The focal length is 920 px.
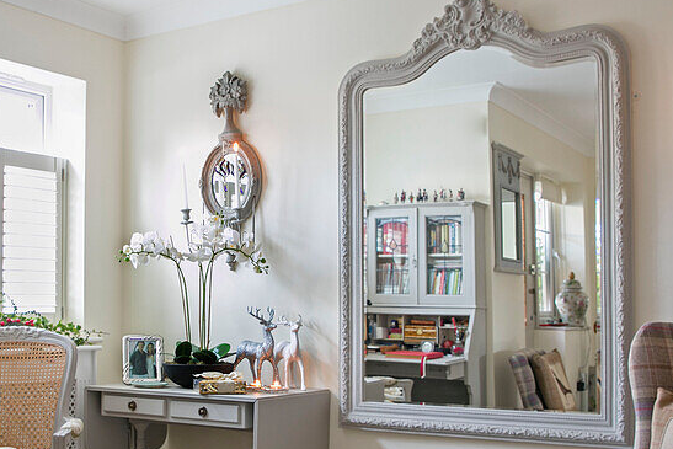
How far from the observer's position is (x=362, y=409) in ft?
12.8

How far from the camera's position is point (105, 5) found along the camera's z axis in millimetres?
4607

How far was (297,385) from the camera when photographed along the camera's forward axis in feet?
13.1

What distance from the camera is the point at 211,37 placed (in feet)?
14.9

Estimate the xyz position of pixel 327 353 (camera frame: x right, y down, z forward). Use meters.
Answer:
(-0.04, 0.57, 4.05)

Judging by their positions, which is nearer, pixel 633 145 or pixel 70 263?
pixel 633 145

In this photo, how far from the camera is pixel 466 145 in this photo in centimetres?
381

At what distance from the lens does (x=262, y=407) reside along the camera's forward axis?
3.58 m

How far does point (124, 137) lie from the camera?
4787mm

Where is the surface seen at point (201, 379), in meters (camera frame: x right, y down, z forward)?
(-0.57, 0.65, 3.81)

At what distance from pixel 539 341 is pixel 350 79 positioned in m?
1.38

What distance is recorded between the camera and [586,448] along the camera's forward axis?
136 inches

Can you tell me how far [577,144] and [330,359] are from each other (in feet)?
4.46

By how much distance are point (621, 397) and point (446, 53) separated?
152 centimetres

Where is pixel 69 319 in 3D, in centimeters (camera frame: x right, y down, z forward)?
(-133, 47, 447)

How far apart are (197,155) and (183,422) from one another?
139cm

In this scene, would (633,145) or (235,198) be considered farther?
(235,198)

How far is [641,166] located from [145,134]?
2.42 metres

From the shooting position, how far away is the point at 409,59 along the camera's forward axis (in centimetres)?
393

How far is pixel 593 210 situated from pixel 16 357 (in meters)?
2.30

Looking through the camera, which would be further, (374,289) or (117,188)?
(117,188)
